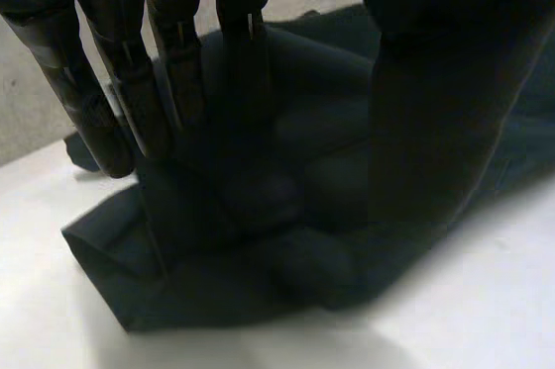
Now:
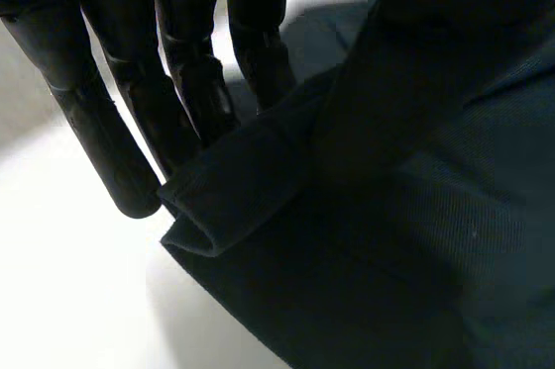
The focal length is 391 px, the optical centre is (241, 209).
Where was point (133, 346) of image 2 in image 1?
out of view
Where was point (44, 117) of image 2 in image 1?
out of view
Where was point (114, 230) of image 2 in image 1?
[9, 287]
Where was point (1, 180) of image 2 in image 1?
out of view
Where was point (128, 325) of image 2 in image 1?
out of view
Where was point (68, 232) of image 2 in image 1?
out of view
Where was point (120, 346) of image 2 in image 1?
out of view
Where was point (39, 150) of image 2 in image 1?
out of view
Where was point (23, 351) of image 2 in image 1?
out of view
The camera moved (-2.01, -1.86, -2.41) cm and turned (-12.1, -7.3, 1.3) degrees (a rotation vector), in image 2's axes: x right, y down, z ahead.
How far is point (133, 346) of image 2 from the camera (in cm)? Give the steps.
In image 1: out of view, so can't triangulate
Depth by eye ~ 21.2 cm
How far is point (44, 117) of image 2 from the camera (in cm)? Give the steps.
In image 1: out of view, so can't triangulate
Depth by eye ~ 61.6 cm
